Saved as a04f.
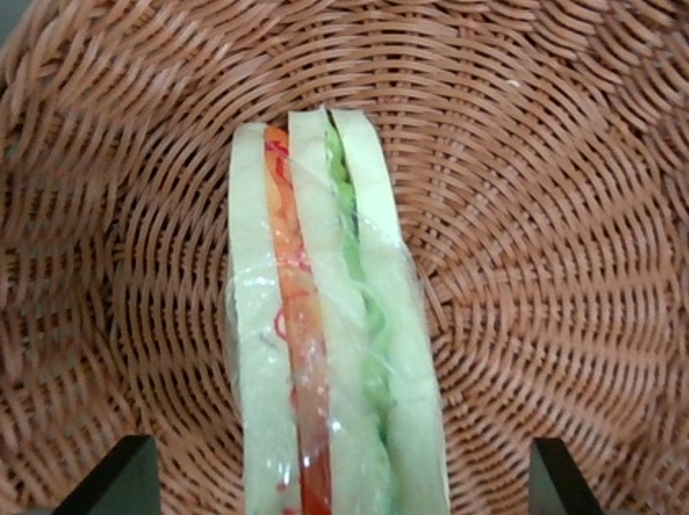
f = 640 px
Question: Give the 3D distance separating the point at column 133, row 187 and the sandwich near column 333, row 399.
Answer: approx. 0.129 m

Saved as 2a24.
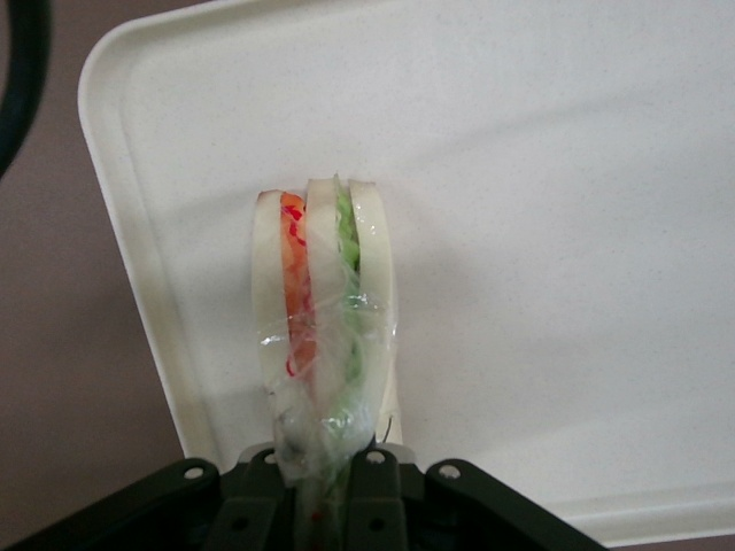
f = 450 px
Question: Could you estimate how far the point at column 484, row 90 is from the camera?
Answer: approx. 0.182 m

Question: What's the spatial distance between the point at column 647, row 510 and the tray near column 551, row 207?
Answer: approx. 0.160 m

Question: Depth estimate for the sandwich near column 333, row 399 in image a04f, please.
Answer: approx. 0.151 m

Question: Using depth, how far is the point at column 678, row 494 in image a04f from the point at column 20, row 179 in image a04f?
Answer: approx. 0.249 m

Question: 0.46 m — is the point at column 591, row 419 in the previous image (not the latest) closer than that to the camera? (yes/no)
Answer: yes

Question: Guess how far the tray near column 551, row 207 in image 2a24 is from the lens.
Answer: approx. 0.191 m

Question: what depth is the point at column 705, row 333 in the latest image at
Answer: approx. 0.199 m

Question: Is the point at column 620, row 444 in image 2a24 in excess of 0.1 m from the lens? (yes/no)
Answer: yes

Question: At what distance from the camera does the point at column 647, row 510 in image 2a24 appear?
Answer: approx. 0.220 m

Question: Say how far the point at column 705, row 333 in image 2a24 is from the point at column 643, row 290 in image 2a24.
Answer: approx. 0.036 m

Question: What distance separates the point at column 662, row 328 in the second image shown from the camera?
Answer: approx. 0.200 m

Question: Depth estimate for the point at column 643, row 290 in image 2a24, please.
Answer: approx. 0.197 m

